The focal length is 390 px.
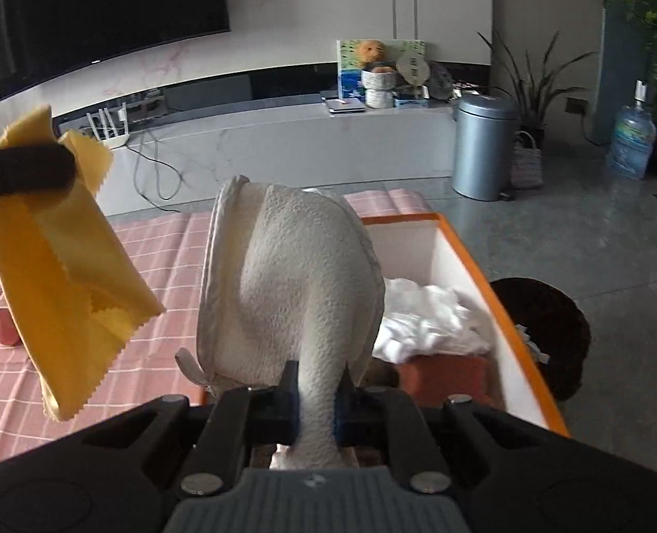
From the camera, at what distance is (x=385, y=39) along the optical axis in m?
1.495

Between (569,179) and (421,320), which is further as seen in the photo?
(569,179)

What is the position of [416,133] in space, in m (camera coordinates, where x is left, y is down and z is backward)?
(-0.367, -0.552, -1.527)

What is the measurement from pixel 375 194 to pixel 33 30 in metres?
1.723

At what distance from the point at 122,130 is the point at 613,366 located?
200.4cm

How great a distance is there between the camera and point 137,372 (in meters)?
0.371

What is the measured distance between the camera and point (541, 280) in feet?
3.521

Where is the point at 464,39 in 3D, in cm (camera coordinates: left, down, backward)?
(-63.3, -105.4, -150.3)

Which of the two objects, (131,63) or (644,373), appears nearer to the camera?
(644,373)

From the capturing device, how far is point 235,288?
14.0cm

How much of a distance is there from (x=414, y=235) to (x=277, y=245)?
27.3 cm

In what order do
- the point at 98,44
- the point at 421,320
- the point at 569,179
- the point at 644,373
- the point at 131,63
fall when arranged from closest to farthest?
the point at 421,320 < the point at 644,373 < the point at 98,44 < the point at 131,63 < the point at 569,179

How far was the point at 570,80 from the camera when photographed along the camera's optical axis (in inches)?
64.45

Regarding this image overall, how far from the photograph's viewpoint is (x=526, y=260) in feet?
3.787

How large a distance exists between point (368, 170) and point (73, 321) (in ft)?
5.078

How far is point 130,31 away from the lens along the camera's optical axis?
123.6 centimetres

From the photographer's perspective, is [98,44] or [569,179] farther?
[569,179]

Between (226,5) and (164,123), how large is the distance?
23.85 inches

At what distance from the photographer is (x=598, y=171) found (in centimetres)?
172.4

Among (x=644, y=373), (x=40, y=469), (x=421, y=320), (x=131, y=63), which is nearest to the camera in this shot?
(x=40, y=469)

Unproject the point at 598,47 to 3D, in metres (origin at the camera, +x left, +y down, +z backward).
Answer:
(-1.503, -1.229, -1.508)

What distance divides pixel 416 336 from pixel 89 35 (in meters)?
1.753

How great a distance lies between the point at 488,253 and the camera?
47.05 inches
